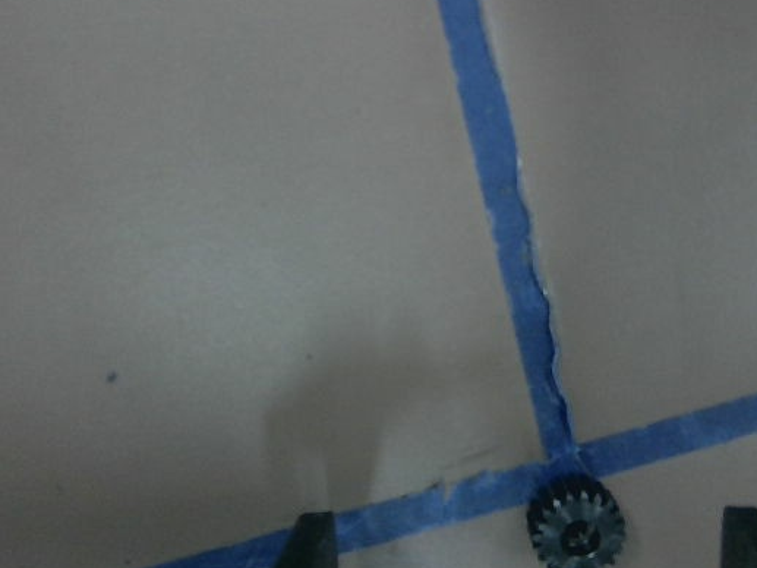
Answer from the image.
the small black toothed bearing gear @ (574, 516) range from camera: 6.3 in
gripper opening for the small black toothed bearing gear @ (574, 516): 0.9 in
